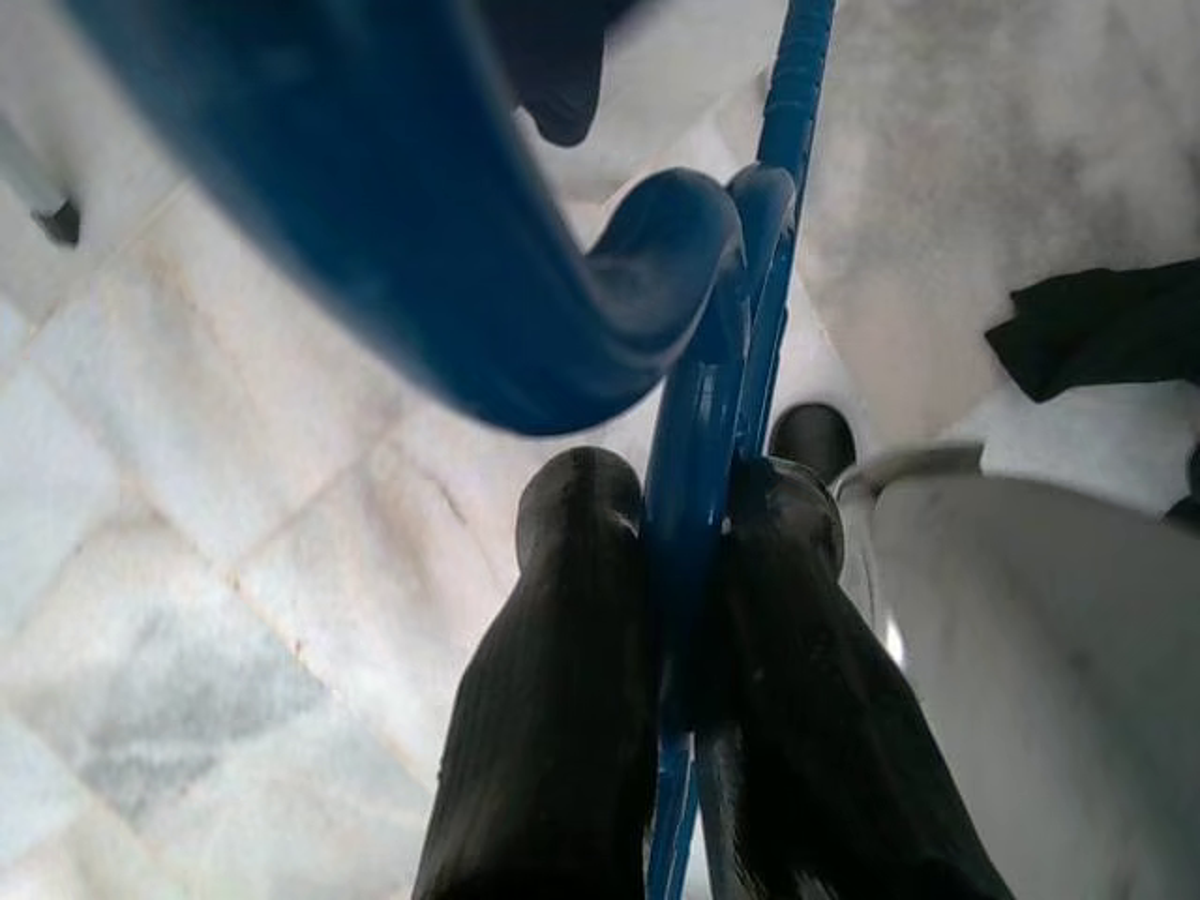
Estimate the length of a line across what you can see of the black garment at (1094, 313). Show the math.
Actual size ≈ 8.1 cm
Opposite edges: (1090, 270), (1102, 382)
Size in pixels = √((1102 - 1090)² + (382 - 270)²) = 113 px
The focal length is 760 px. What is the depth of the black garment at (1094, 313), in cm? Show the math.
Depth = focal length × actual size / size in pixels = 760 × 8.1 / 113 = 54.5 cm
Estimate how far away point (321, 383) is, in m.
0.619
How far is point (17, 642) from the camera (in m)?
0.678
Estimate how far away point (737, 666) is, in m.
0.066
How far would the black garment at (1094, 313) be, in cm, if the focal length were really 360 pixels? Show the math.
Depth = focal length × actual size / size in pixels = 360 × 8.1 / 113 = 25.8 cm
